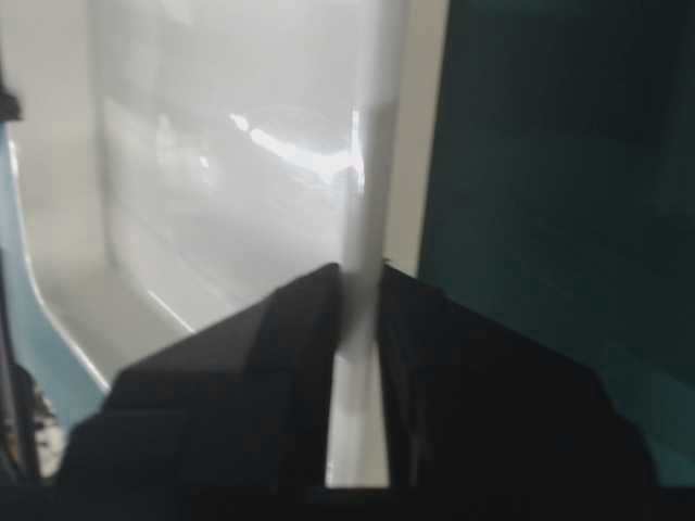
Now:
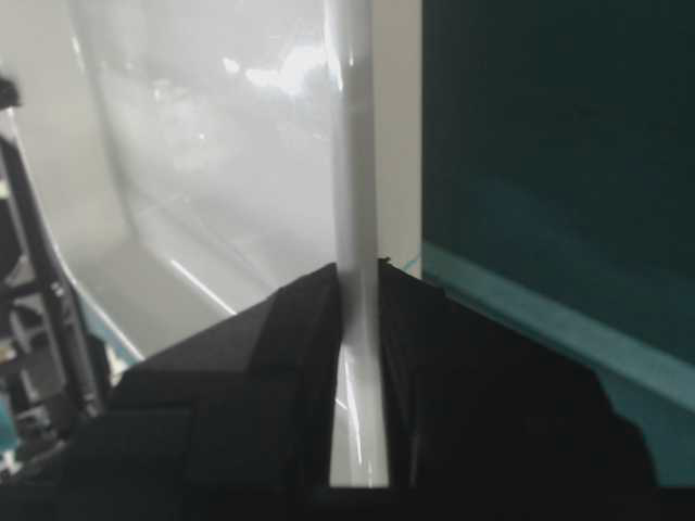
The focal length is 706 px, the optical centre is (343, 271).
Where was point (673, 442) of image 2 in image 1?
out of view
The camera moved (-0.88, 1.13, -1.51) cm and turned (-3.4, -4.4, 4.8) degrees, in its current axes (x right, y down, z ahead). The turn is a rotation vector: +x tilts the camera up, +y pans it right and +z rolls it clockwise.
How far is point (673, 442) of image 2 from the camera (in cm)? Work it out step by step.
Match in image 1: out of view, so can't triangulate
Estimated depth: about 17.8 cm
